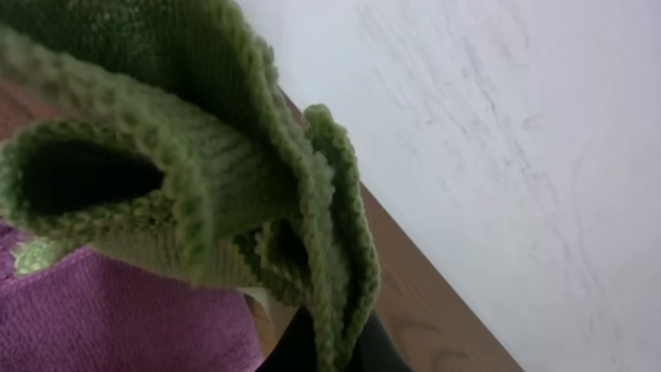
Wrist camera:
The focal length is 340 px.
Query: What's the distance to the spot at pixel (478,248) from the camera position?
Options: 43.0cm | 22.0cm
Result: 43.0cm
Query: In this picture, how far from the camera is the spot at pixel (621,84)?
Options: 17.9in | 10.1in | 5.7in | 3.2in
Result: 10.1in
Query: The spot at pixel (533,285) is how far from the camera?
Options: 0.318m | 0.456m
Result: 0.456m
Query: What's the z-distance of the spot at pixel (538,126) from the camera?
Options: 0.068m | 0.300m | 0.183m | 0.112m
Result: 0.300m
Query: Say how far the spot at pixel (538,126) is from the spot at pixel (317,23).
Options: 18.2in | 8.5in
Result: 8.5in
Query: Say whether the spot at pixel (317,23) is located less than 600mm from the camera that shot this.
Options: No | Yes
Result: Yes
